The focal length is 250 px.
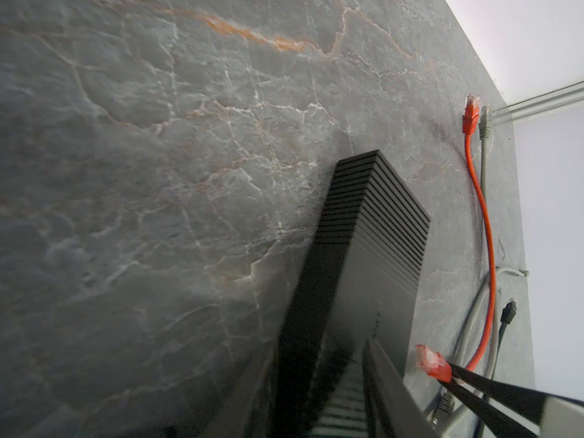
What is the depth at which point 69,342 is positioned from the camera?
0.237ft

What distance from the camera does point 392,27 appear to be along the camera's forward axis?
0.193 meters

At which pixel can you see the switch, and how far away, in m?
[374, 227], 0.115 m

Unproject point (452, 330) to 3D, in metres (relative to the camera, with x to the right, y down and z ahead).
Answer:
(0.154, 0.099, 0.224)

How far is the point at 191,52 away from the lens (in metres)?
0.096

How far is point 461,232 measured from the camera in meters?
0.258

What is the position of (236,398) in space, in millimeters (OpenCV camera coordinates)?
(-14, 44, 68)

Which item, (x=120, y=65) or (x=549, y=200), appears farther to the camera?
(x=549, y=200)

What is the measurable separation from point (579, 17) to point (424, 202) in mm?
436

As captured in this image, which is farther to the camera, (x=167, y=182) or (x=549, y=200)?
(x=549, y=200)

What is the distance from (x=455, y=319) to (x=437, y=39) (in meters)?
0.281

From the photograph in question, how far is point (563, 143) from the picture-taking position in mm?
500

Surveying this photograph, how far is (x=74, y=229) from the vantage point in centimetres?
7.4

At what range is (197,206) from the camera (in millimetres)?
94

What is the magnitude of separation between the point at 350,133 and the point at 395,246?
71 millimetres

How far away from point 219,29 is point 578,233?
2.452 ft

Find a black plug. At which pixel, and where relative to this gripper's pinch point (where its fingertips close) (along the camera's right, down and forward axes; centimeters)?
(508, 310), offset (29.1, 6.9, 22.1)

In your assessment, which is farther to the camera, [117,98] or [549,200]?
[549,200]

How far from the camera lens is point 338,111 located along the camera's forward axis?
0.145 m
